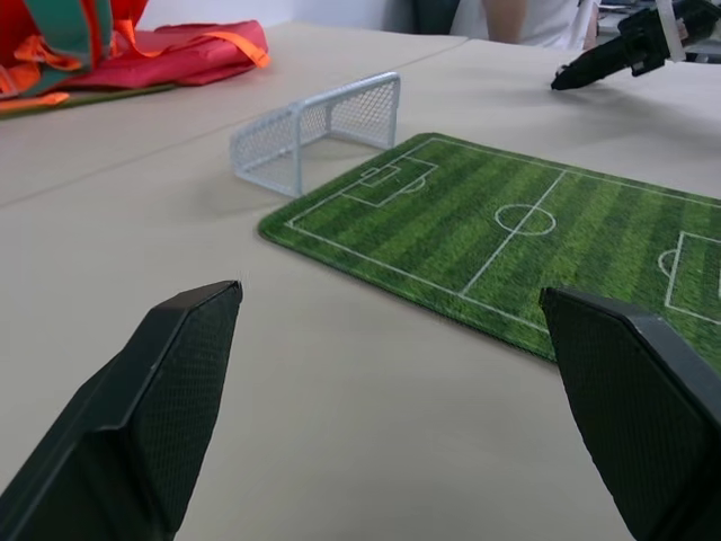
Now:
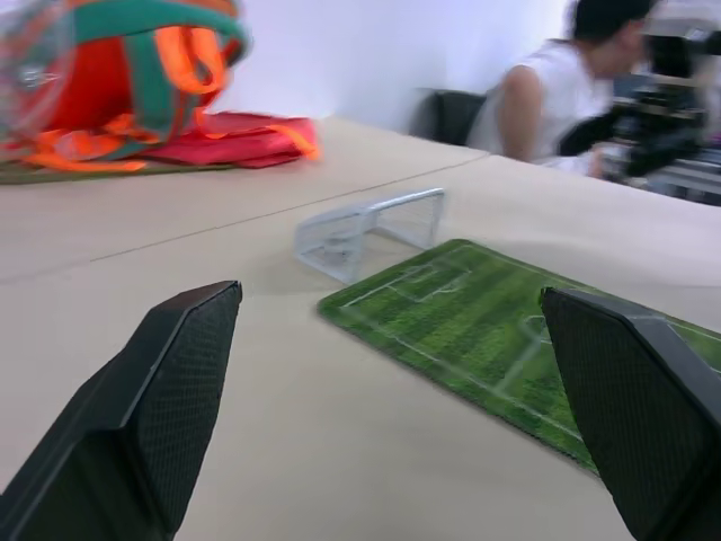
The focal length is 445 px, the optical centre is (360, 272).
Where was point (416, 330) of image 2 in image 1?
[372, 238]
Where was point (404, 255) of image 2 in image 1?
[362, 158]
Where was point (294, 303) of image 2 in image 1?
[234, 226]
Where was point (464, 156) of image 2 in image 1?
[438, 45]
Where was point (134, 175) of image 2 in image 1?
[58, 109]
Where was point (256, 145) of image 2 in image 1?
[195, 57]
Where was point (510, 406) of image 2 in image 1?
[477, 309]
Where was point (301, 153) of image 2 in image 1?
[251, 63]
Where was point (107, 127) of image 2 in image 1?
[18, 55]
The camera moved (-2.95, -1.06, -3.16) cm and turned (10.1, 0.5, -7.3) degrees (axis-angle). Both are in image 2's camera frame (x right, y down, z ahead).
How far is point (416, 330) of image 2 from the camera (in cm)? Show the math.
Same point in image 1: (372, 238)
Lens distortion: small
With the camera's turn undone = (372, 238) rotated by (-10.1, -0.5, 7.3) degrees = (367, 318)
Shift in x = 367 − 416 = -49 px
Pixels from centre = 367 − 360 = 7 px
Depth = (focal length × move right − pixels from centre × move ahead) / shift = (445 × (-2.95) − 7 × (-3.16)) / (-49) = (-1312.75 − (-22.12)) / (-49) = -1290.63 / (-49) = 26.3 cm
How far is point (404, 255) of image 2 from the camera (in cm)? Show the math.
Same point in image 1: (362, 158)
Lens distortion: small
With the camera's turn undone = (362, 158) rotated by (-10.1, -0.5, 7.3) degrees = (367, 239)
Shift in x = 367 − 404 = -37 px
Pixels from centre = 367 − 360 = 7 px
Depth = (focal length × move right − pixels from centre × move ahead) / shift = (445 × (-2.95) − 7 × (-3.16)) / (-37) = (-1312.75 − (-22.12)) / (-37) = -1290.63 / (-37) = 34.9 cm
